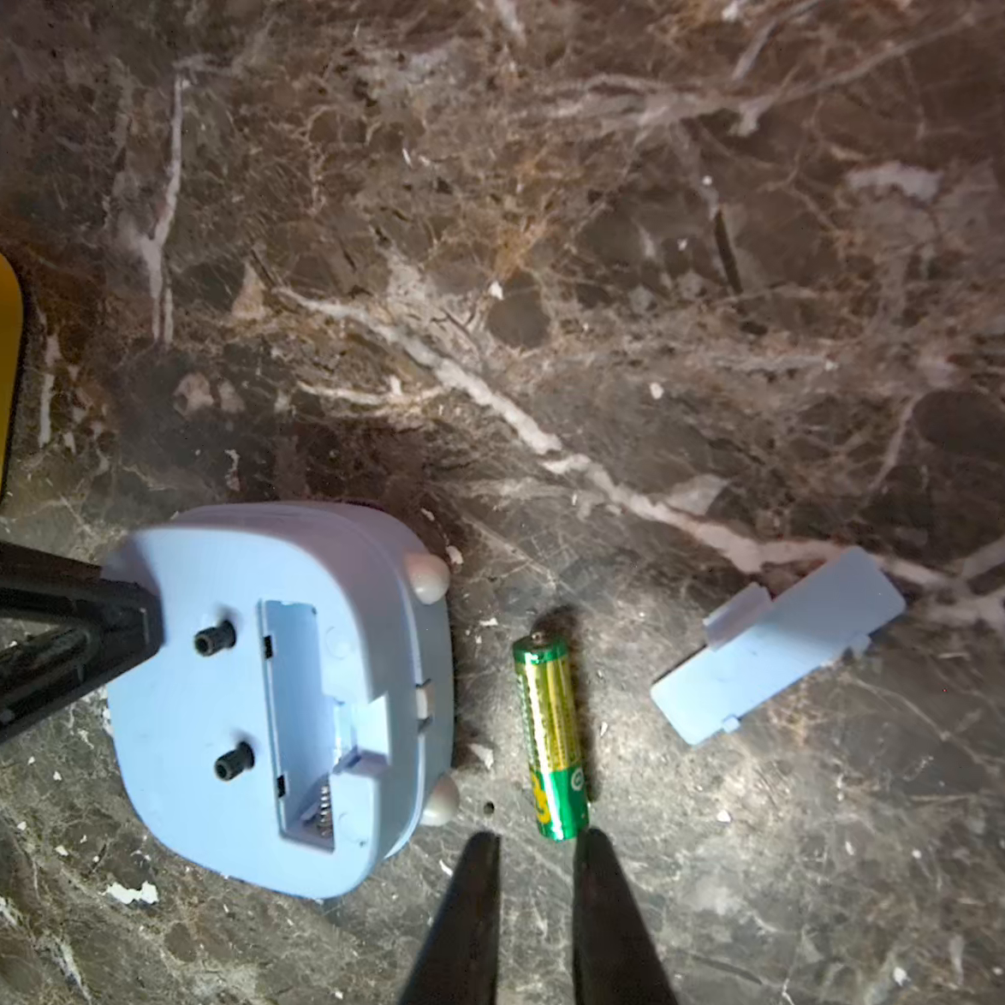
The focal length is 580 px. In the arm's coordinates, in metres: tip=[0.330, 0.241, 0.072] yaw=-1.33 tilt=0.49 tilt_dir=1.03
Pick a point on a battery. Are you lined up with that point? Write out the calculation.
Battery: at (540, 651)
Going straight down, the gripper lands at: (614, 710)
Offset right in the picture ≈ -0.016 m
Offset up in the picture ≈ 0.017 m
Picture right, in the arm's axes = (cos(yaw), sin(yaw)) = (cos(-1.33), sin(-1.33)) = (0.238, -0.971)
Picture up, in the arm's axes = (-sin(yaw), cos(yaw)) = (0.971, 0.238)
Move = offset right × picture right + offset up × picture up = -0.016 × (0.238, -0.971) + 0.017 × (0.971, 0.238) = (0.013, 0.020) m
New position = tip + move = (0.330, 0.241) + (0.013, 0.020) = (0.343, 0.261) m
Length of the move = √(0.013² + 0.020²) = 0.024 m
Lined up (within 0.02 m)? 0.024 ≥ 0.02, so no
